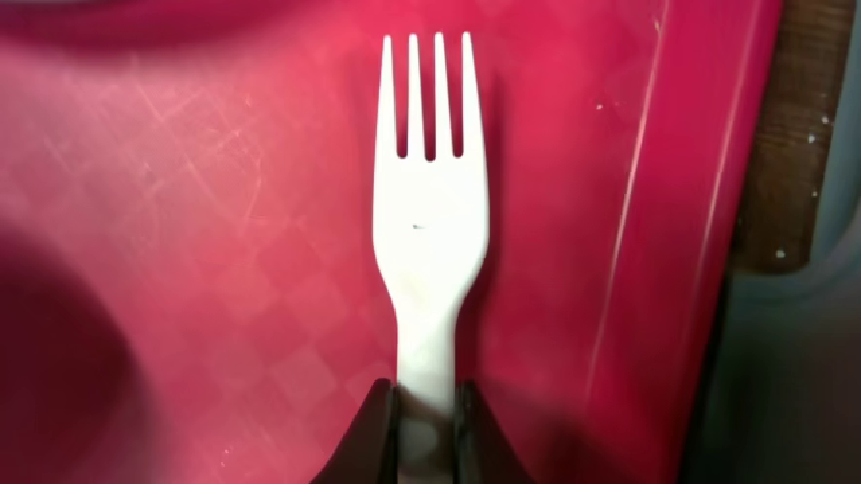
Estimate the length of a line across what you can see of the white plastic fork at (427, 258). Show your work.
Real size: about 2.2 cm
Edges: (377, 258), (483, 258)
Size in the image = 483 - 377 = 106 px
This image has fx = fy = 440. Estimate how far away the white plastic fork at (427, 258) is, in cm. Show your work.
Distance = focal length * real size / size in the image = 440 * 2.2 / 106 = 9.1 cm
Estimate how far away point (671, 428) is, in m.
0.09
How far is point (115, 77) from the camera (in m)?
0.10
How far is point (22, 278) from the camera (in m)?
0.10
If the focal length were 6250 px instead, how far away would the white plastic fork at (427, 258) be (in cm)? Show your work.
Distance = focal length * real size / size in the image = 6250 * 2.2 / 106 = 129.7 cm
